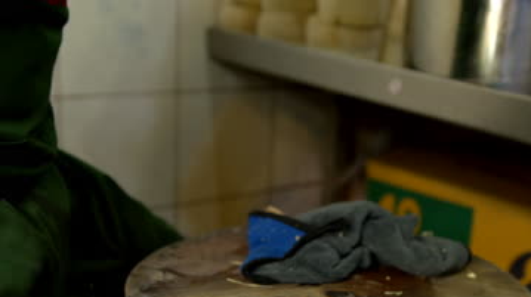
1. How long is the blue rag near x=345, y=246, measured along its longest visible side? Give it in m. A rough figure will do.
It's about 0.22 m long.
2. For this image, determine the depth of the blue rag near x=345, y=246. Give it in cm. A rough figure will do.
117 cm.
